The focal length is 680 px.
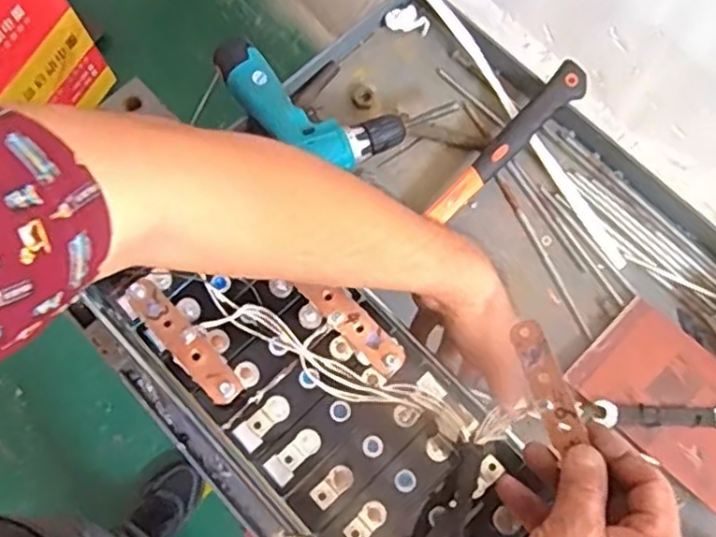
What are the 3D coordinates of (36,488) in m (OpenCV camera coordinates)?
(-0.664, 0.455, 1.359)

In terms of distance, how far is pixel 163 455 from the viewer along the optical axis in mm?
1350

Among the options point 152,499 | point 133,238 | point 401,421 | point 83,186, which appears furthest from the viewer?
point 152,499

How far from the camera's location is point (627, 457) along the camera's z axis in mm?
394

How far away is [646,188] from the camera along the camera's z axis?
0.859 meters

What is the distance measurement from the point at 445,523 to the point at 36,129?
1.062 feet

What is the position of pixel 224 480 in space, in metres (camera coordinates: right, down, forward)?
(-0.144, 0.227, 0.719)

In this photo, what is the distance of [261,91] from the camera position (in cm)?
76.8

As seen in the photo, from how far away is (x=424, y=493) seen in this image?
0.449 m

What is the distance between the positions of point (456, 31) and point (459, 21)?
0.51 inches

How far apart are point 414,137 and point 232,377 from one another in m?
0.489

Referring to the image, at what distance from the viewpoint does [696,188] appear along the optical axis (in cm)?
136.7

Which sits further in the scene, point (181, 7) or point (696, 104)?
point (181, 7)

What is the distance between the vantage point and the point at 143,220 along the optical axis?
0.286m

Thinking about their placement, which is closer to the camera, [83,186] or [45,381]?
[83,186]

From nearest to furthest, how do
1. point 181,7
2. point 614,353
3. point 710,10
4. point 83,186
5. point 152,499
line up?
point 83,186 < point 614,353 < point 710,10 < point 152,499 < point 181,7

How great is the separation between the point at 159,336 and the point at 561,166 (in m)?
0.569

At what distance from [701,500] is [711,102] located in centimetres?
80.0

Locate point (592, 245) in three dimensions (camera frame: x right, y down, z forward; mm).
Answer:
(278, -27, 820)

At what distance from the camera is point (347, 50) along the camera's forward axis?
869 mm

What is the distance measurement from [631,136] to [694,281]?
2.229 ft

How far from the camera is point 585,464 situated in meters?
0.394

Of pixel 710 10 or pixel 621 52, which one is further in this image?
pixel 621 52
